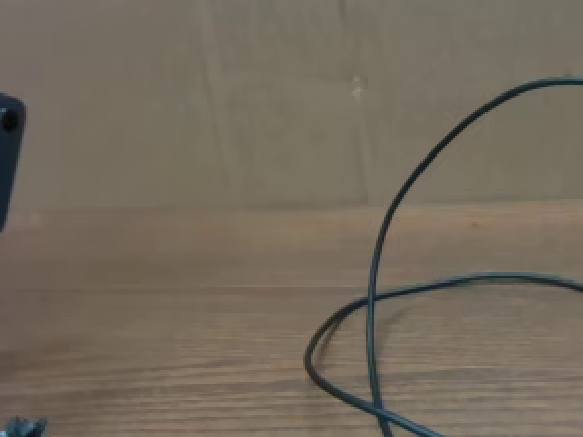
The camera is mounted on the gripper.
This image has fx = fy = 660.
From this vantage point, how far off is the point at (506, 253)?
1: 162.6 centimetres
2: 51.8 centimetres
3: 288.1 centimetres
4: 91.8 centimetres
2
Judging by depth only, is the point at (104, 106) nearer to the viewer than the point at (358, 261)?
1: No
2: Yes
1
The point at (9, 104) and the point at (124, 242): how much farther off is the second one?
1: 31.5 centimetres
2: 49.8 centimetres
1
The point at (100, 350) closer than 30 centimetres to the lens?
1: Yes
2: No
2
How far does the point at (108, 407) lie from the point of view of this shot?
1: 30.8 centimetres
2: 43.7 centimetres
2
